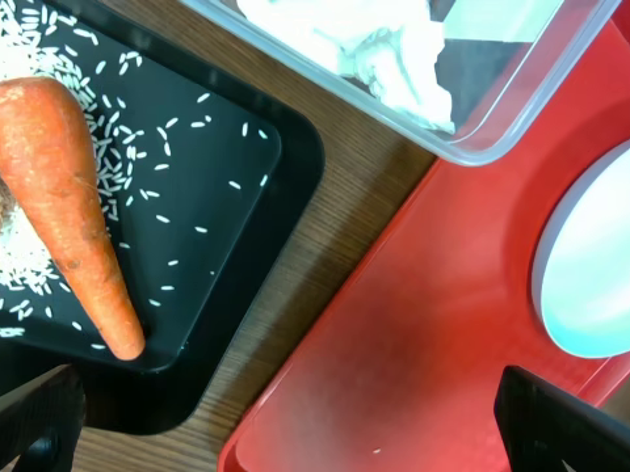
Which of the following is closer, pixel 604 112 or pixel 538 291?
pixel 604 112

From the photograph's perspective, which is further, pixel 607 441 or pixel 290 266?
pixel 290 266

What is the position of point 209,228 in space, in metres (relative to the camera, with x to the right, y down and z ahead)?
(-0.058, -0.004, 0.231)

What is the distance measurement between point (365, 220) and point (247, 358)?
0.382 feet

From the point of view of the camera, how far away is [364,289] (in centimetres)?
27.8

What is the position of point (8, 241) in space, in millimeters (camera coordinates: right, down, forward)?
(-149, 3, 198)

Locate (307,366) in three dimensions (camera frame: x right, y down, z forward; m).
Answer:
(-0.005, 0.088, 0.287)

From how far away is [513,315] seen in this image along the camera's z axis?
33.1 cm

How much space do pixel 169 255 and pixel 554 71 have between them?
19.2 cm

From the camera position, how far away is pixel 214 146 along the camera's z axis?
0.215m

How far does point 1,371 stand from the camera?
211 millimetres

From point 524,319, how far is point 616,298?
85 mm

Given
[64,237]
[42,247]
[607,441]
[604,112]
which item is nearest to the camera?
[607,441]

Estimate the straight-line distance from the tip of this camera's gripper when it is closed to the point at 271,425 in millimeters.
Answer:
227

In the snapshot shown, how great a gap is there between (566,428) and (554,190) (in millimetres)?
261

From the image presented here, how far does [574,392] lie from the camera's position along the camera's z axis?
0.393 metres

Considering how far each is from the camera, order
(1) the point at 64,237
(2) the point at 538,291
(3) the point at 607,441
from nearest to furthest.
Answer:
(3) the point at 607,441, (1) the point at 64,237, (2) the point at 538,291

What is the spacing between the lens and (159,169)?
0.692 feet

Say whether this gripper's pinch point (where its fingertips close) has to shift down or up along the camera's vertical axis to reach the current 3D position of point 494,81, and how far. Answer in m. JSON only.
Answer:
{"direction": "up", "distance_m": 0.090}

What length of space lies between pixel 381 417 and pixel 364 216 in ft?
0.548

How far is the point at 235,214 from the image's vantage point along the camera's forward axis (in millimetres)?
233

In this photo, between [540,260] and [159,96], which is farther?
[540,260]

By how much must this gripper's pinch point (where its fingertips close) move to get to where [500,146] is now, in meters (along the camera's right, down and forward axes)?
(0.070, -0.065, 0.056)

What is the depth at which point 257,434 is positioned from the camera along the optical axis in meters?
0.297

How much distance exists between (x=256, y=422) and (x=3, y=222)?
0.657ft

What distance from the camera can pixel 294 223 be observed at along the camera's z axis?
0.756 feet

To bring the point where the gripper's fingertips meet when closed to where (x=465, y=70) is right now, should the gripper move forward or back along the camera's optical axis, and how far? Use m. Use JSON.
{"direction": "forward", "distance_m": 0.071}
